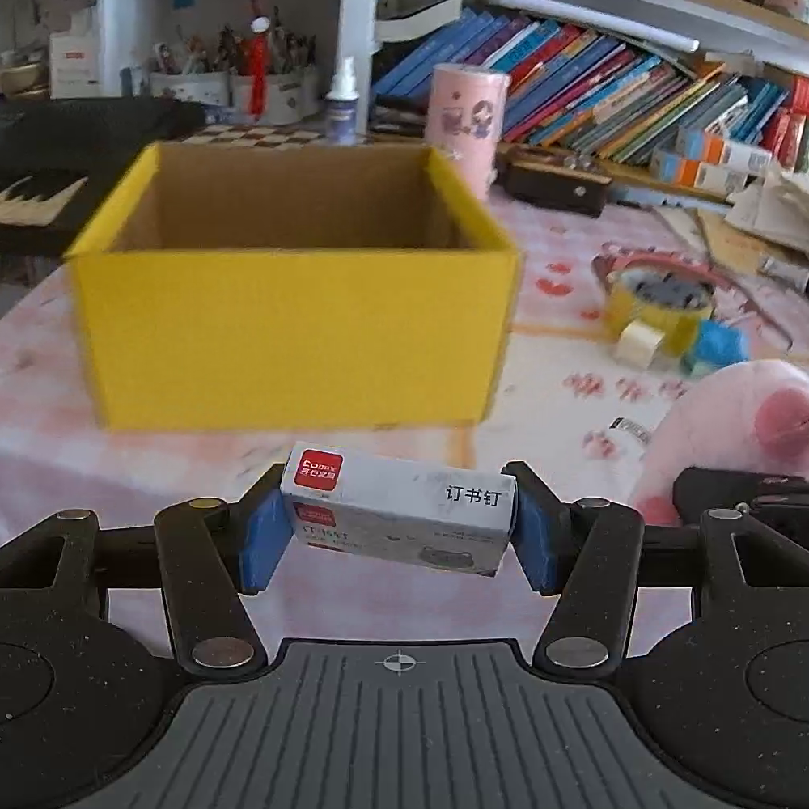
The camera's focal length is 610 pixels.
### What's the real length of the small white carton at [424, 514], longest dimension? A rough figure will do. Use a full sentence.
In real life, the small white carton at [424, 514] is about 48 mm long.

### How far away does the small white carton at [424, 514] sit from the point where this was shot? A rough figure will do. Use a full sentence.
The camera's distance to the small white carton at [424, 514] comes out to 119 mm.

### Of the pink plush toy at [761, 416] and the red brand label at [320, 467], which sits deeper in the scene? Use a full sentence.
As for the pink plush toy at [761, 416] and the red brand label at [320, 467], the farther away is the pink plush toy.

